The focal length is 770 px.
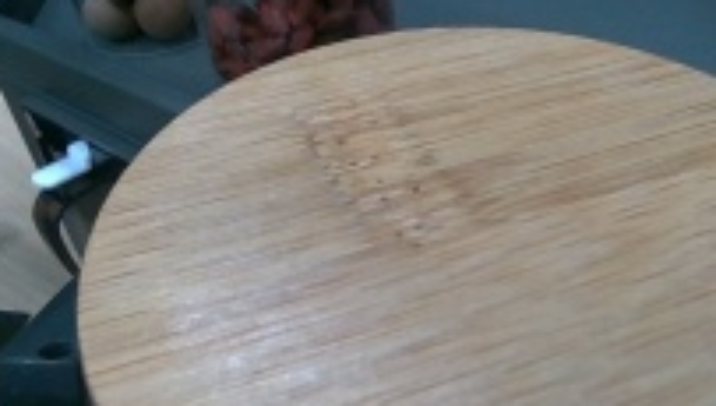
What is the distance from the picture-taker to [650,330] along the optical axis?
0.049m

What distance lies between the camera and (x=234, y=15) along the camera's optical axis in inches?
8.68

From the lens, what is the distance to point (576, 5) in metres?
0.285

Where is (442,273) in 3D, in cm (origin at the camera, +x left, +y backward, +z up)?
(-0.6, -5.4, -0.5)

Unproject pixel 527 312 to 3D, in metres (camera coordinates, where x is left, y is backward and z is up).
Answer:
(-0.011, -0.051, -0.007)

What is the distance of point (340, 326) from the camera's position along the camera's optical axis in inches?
2.01

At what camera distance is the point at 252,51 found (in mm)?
226

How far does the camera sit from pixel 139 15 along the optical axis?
11.57 inches

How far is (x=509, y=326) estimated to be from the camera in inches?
1.97

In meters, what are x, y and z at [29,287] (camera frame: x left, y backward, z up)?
(0.171, -0.405, -0.044)

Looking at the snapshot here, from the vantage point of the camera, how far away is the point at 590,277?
0.053 m

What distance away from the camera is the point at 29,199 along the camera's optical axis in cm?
46.5
